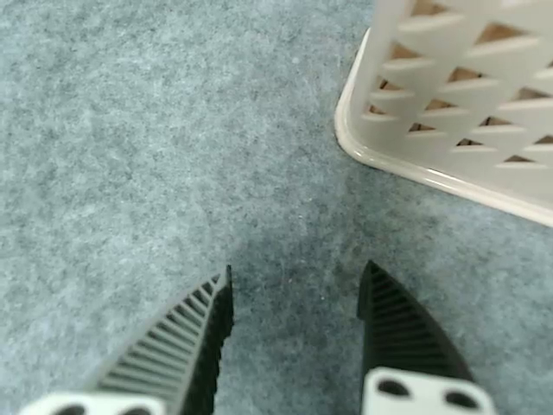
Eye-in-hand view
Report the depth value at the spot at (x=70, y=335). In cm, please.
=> 15.2 centimetres.
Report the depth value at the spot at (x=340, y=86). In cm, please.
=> 16.6 centimetres.
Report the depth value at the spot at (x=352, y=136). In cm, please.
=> 15.8 centimetres.
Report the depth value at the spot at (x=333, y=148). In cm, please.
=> 16.2 centimetres.
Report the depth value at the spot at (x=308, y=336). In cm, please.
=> 15.2 centimetres.
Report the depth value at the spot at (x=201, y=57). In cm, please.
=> 16.8 centimetres.
